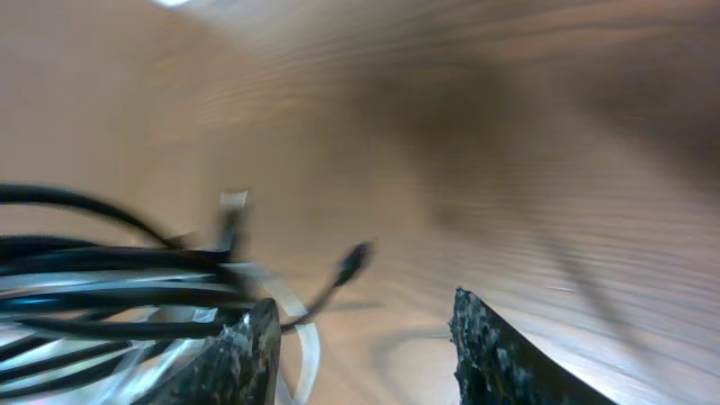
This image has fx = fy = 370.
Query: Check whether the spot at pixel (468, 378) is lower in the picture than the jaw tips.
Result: Yes.
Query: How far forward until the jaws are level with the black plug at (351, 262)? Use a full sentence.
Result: Looking down the gripper's axis, the fingertips are behind the black plug at (351, 262) by 187 millimeters.
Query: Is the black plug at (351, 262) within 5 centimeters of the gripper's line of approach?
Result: no
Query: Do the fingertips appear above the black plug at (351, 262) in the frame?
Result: No.
